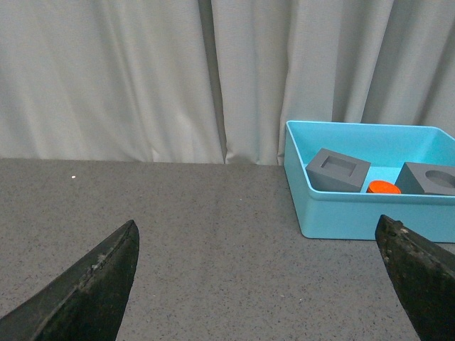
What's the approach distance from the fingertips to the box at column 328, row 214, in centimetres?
About 25.2 centimetres.
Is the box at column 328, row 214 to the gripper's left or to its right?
Right.
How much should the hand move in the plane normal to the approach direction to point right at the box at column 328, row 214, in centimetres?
Right 13.8 centimetres and down 19.2 centimetres.
